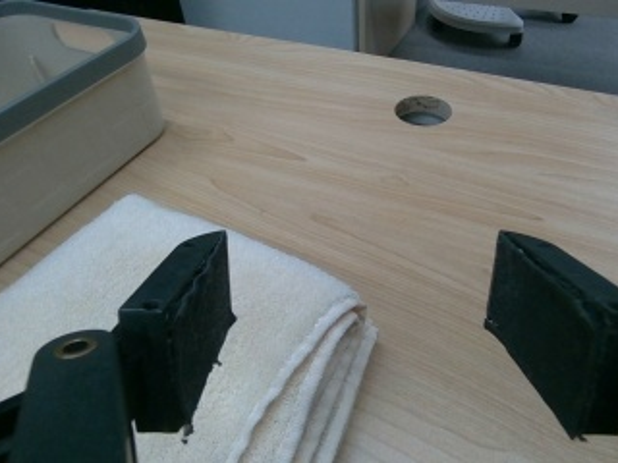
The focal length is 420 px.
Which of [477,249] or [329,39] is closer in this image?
[477,249]

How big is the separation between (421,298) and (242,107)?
0.836 ft

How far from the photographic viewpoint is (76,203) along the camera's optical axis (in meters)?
0.32

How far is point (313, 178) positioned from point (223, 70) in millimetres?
211

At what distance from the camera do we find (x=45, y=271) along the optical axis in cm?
19.8

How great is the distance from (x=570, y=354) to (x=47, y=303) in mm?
194

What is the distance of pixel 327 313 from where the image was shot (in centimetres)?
17.3

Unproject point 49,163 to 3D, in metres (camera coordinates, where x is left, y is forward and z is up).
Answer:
(0.172, 0.283, 0.046)

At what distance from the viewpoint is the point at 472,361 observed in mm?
208

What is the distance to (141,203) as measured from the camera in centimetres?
22.9

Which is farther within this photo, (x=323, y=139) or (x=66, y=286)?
(x=323, y=139)

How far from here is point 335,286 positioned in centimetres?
18.3

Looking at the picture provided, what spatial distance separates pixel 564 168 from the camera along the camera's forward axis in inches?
11.69

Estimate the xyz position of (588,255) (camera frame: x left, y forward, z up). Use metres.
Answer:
(-0.167, 0.244, -0.014)

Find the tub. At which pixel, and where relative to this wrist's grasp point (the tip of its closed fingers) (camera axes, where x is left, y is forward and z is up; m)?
(33, 126), offset (0.184, 0.154, 0.072)

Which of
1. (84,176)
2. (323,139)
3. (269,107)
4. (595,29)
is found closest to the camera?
(84,176)

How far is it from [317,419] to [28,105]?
24.7 centimetres

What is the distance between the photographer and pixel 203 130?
373 millimetres
